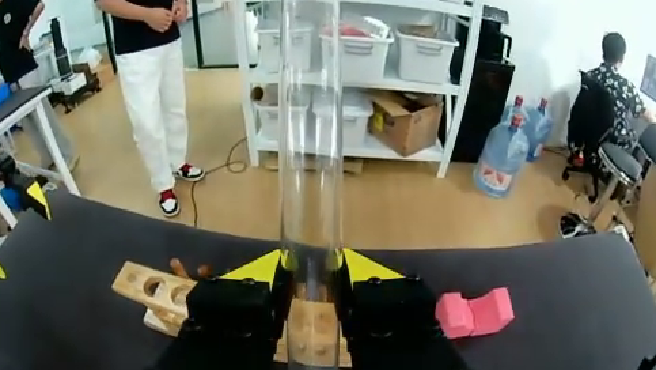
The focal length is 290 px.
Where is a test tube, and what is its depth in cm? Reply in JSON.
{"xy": [308, 143], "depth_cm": 9.5}
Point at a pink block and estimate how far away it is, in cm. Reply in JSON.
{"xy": [493, 308], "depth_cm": 22.8}
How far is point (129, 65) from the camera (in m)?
1.04
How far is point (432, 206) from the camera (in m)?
1.45
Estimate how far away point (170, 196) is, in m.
1.40
